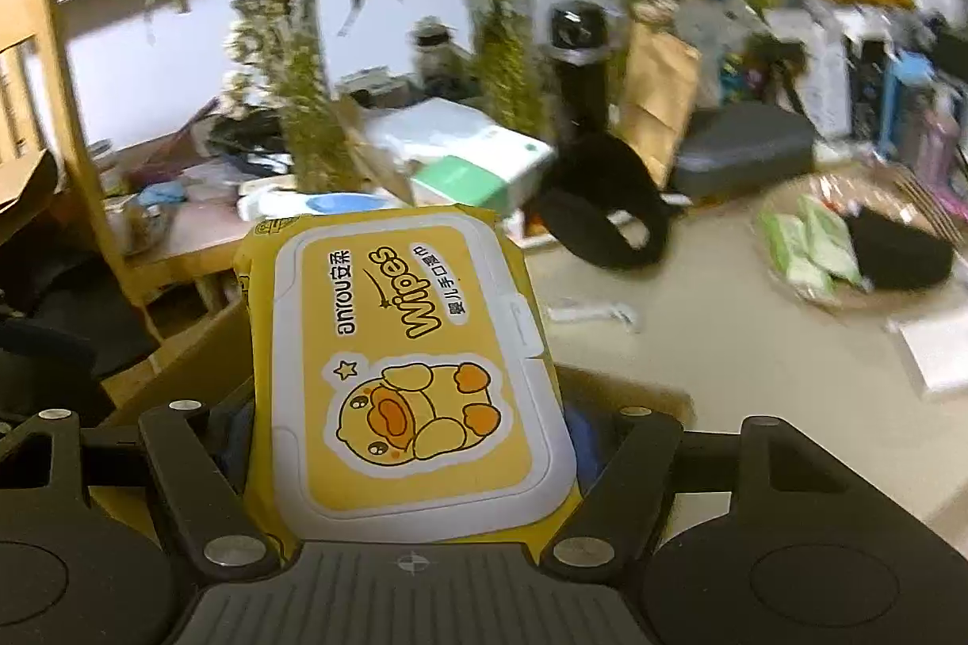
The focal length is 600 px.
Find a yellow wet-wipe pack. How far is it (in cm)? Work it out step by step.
Location: (408, 406)
Endpoints: (255, 389), (554, 378)
Apparent span = sqrt((554 - 255)**2 + (389 - 378)**2) = 299 px
Physical span ~ 5.8 cm
Depth = focal length * physical span / apparent span = 600 * 5.8 / 299 = 11.6 cm
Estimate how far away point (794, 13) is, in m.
0.681
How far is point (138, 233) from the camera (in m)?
0.988
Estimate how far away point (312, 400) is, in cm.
10.7
